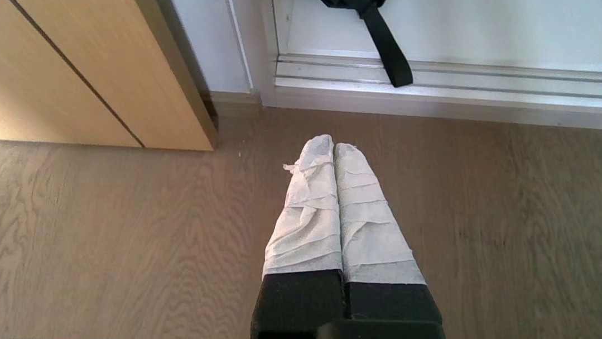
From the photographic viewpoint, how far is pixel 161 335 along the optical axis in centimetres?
65.6

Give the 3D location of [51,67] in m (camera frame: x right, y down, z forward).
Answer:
(-0.385, -0.158, 0.545)

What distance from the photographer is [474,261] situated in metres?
0.707

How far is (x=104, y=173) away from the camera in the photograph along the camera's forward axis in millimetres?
794

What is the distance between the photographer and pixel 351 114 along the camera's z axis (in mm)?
853

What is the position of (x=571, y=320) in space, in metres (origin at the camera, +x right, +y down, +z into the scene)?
(0.495, 0.276, 0.660)

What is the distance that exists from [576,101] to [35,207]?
46.57 inches

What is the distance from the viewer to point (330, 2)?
86.5cm

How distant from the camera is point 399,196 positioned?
76.5cm

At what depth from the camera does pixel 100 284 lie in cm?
69.4

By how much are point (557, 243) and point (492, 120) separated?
11.51 inches

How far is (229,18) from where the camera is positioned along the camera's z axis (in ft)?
1.964

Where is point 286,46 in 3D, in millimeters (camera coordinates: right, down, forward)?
(-33, -289, 840)

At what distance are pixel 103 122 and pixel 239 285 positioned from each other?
414mm

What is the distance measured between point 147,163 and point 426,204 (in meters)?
0.616

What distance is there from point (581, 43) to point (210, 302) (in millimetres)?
991

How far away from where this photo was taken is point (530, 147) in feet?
2.646

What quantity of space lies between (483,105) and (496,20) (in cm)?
23.2
